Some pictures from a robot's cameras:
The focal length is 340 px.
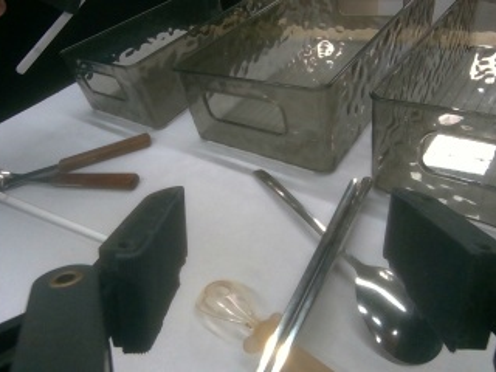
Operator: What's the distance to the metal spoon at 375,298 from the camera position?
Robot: About 18 cm.
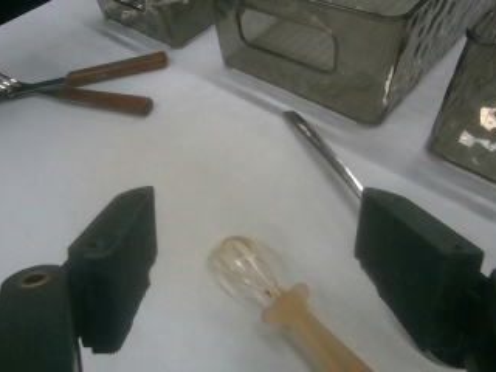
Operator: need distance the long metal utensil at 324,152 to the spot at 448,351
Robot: About 16 cm.
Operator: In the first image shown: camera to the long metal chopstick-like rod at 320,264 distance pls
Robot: About 19 cm.
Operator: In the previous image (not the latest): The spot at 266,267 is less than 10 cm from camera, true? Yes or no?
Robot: No.
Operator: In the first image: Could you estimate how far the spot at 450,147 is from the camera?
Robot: About 23 cm.
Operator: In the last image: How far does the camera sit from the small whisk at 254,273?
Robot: About 18 cm.
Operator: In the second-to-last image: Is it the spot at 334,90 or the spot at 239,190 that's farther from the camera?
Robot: The spot at 239,190.
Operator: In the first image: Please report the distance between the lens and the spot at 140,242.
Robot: About 7 cm.
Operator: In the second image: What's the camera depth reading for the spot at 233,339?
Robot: About 16 cm.
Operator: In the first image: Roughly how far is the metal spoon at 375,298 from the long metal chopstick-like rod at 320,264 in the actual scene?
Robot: About 3 cm.
